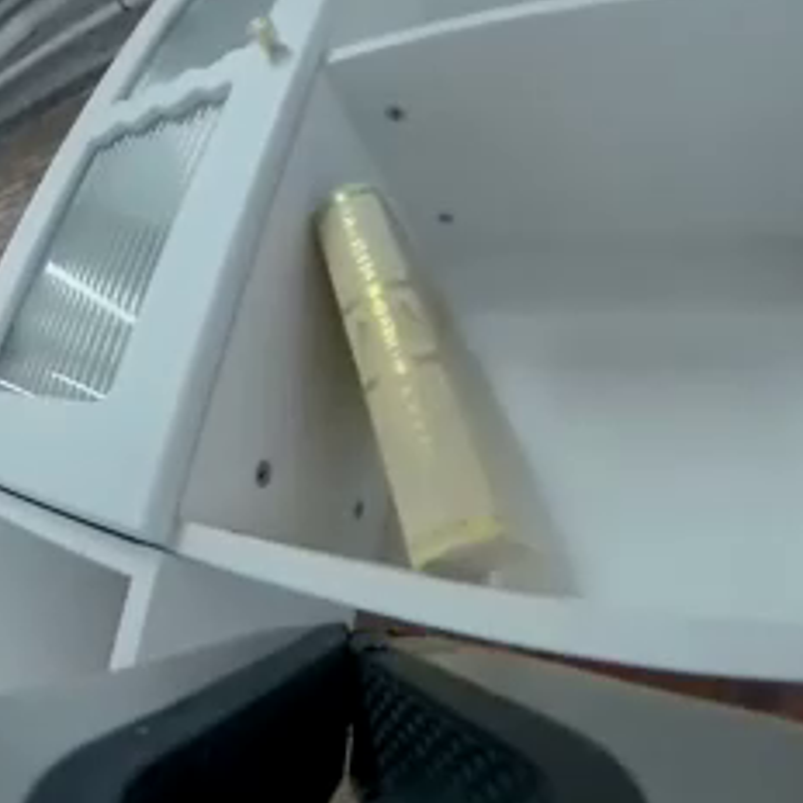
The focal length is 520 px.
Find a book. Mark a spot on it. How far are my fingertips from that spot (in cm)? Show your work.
Where the fingertips would meet: at (314, 617), depth: about 10.7 cm
Book: at (420, 389), depth: about 24.2 cm
Ahead = object depth - fingertip depth = 24.2 - 10.7 = 13.5 cm
Right of the fingertips: about 4.1 cm
Down from the fingertips: about -4.5 cm
Total distance = sqrt(ahead^2 + right^2 + down^2) = sqrt(13.5^2 + 4.1^2 + (-4.5)^2) = 14.8 cm
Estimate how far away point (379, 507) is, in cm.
38.7
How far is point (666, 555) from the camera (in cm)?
32.8
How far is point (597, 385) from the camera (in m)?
0.397
